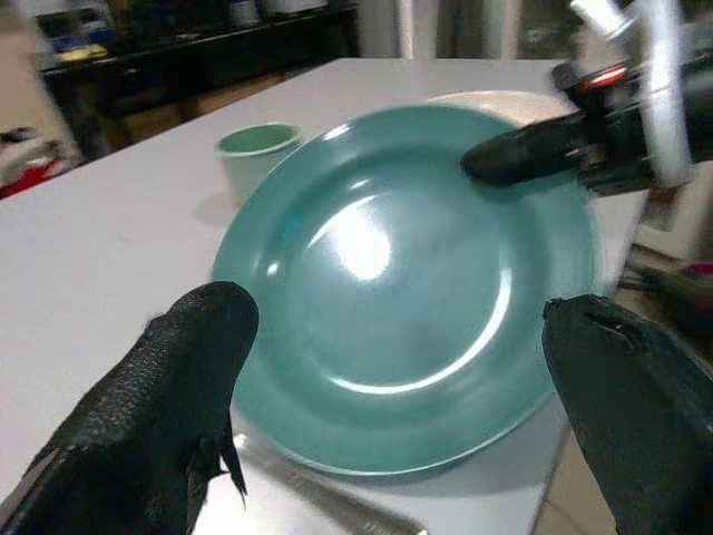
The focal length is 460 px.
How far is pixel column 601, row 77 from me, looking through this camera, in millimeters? 202 mm
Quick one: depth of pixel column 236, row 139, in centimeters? 43.0 cm
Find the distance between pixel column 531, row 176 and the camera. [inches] 9.2 in
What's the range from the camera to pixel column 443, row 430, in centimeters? 20.4 cm
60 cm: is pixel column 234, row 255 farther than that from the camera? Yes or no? No
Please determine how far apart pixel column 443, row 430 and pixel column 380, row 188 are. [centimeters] 15.3 cm
